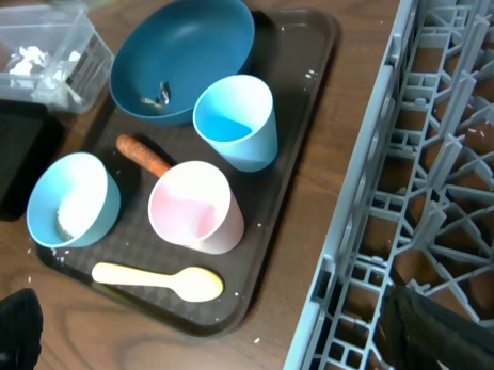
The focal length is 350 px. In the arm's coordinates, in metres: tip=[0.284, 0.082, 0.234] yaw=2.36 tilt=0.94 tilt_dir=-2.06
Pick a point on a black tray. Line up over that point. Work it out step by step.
Black tray: at (297, 32)
Where the gripper would land: (292, 341)
Error right in the image: about 0.030 m
Error up in the image: about 0.363 m
Image right, in the arm's axes = (cos(yaw), sin(yaw)) = (cos(2.36), sin(2.36)) = (-0.710, 0.704)
Image up, in the arm's axes = (-sin(yaw), cos(yaw)) = (-0.704, -0.710)
Move = error right * image right + error up * image up = 0.030 * (-0.710, 0.704) + 0.363 * (-0.704, -0.710) = (-0.277, -0.237) m
Target = tip + move = (0.284, 0.082) + (-0.277, -0.237) = (0.007, -0.155) m
Length of the move = sqrt((-0.277)^2 + (-0.237)^2) = 0.365 m
Lined up already (within 0.02 m)? 0.365 >= 0.02, so no
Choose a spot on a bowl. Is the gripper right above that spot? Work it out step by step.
Bowl: at (76, 175)
Where the gripper would land: (292, 341)
Error right in the image: about -0.263 m
Error up in the image: about 0.203 m
Image right, in the arm's axes = (cos(yaw), sin(yaw)) = (cos(2.36), sin(2.36)) = (-0.710, 0.704)
Image up, in the arm's axes = (-sin(yaw), cos(yaw)) = (-0.704, -0.710)
Move = error right * image right + error up * image up = -0.263 * (-0.710, 0.704) + 0.203 * (-0.704, -0.710) = (0.044, -0.329) m
Target = tip + move = (0.284, 0.082) + (0.044, -0.329) = (0.328, -0.247) m
Length of the move = sqrt(0.044^2 + (-0.329)^2) = 0.332 m
Lined up (within 0.02 m)? 0.332 >= 0.02, so no
